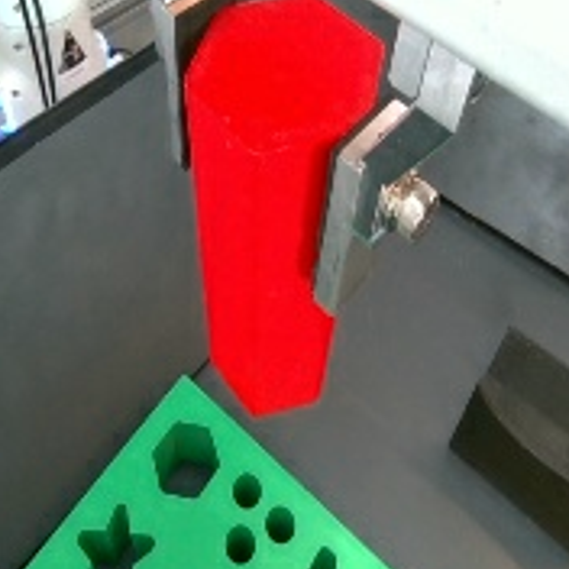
<question>How far is the spot at (108, 253) from me, looking through this camera? Measure in metres. Format: JSON</question>
<answer>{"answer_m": 0.433}</answer>
<question>Let me know whether the spot at (337, 334) is farther from the camera than 0.23 m. Format: JSON</question>
<answer>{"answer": true}</answer>
<question>Need depth of the spot at (11, 289) from the camera. Measure in metres. Format: JSON</question>
<answer>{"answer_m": 0.382}</answer>
